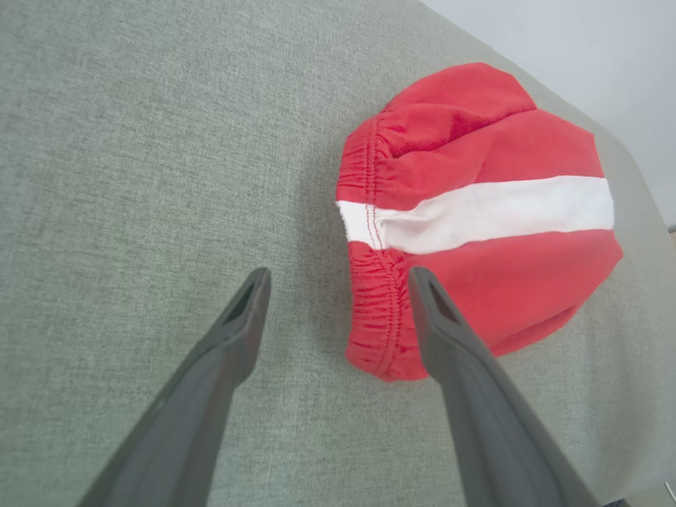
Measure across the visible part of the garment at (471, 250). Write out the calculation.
True size ≈ 16.7 cm
Edges: (422, 79), (501, 354)
Apparent size = √((501 − 422)² + (354 − 79)²) = 286 px
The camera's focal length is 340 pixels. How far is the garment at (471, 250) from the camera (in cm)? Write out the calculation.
Depth = focal length × true size / apparent size = 340 × 16.7 / 286 = 19.9 cm
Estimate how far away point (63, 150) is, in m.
0.131
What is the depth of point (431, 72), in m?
0.286
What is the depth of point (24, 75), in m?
0.130
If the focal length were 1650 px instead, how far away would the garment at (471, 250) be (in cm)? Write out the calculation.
Depth = focal length × true size / apparent size = 1650 × 16.7 / 286 = 96.3 cm
